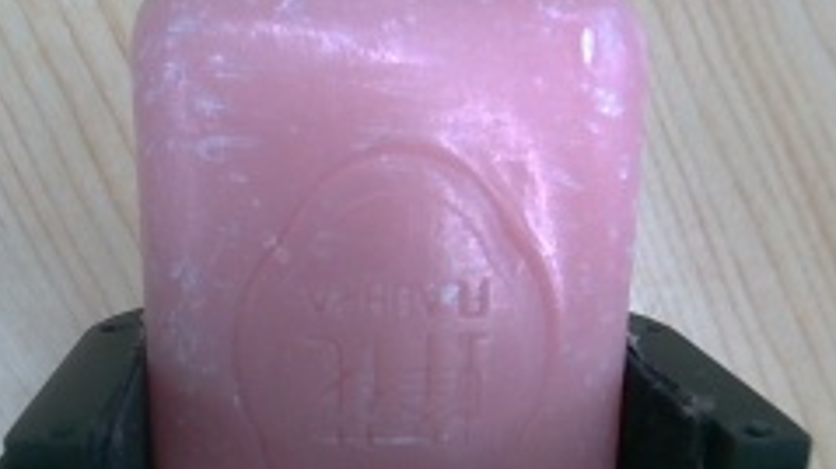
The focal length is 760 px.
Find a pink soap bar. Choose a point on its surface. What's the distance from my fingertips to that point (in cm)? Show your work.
Where the fingertips would meet: at (391, 383), depth ≈ 11.2 cm
Pink soap bar: at (390, 117), depth ≈ 6.6 cm
Forward = object depth − fingertip depth = 6.6 − 11.2 = -4.6 cm
Right of the fingertips ≈ -0.4 cm
Down from the fingertips ≈ -2.6 cm
Distance = √(forward² + right² + down²) = √((-4.6)² + (-0.4)² + (-2.6)²) = 5.3 cm
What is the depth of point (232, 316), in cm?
7.1
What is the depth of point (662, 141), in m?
0.146
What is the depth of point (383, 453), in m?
0.074
